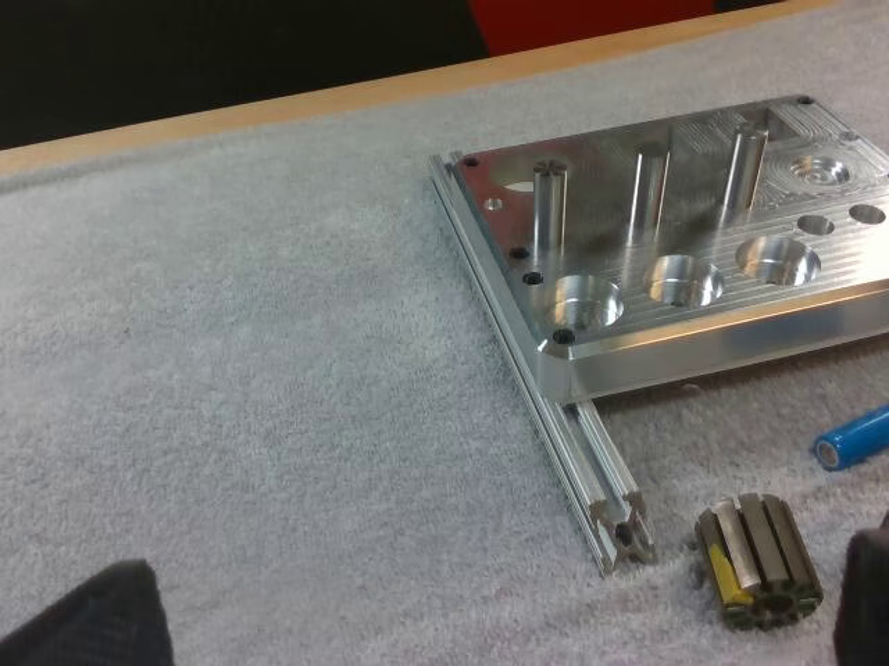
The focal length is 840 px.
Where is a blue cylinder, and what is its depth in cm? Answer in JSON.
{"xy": [854, 437], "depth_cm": 38.3}
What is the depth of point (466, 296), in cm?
48.4
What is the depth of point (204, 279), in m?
0.504
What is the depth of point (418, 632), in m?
0.336
